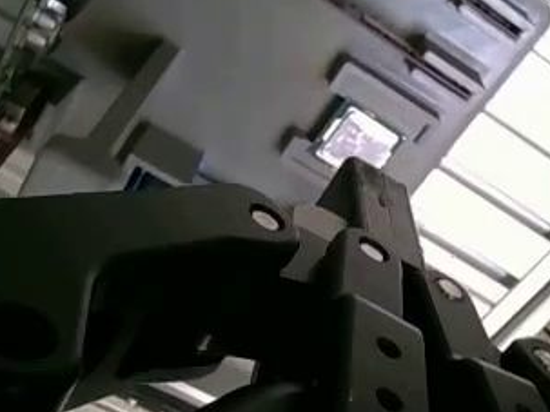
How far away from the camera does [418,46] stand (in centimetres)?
34.4

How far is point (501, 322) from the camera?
434mm

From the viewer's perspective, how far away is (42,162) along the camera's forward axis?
241 millimetres

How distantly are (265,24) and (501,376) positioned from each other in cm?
27.7

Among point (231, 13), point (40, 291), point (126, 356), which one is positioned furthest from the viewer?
point (231, 13)

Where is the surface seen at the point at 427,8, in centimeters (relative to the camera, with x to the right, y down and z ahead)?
(7.2, -9.3, 33.5)

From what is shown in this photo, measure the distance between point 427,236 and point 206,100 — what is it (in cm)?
14.7

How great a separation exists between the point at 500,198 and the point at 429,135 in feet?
0.210

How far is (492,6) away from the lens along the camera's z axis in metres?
0.311

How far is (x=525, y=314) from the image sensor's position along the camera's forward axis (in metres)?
0.430

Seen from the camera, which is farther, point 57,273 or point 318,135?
point 318,135

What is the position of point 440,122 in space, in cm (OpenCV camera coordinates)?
(8.4, -4.2, 35.8)

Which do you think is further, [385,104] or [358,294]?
[385,104]

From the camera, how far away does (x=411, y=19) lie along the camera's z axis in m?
0.339

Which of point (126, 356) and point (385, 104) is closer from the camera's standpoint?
point (126, 356)

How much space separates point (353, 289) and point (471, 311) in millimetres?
29

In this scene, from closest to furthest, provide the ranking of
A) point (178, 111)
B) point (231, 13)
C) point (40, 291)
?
point (40, 291), point (231, 13), point (178, 111)

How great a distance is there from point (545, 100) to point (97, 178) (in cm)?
23.5

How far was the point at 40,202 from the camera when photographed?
9.2 cm

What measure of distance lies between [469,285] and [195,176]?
175 mm

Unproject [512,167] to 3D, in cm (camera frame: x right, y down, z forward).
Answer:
(12.9, -2.1, 38.2)

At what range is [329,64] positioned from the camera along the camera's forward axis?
35.5cm

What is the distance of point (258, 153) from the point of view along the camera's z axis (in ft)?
1.255
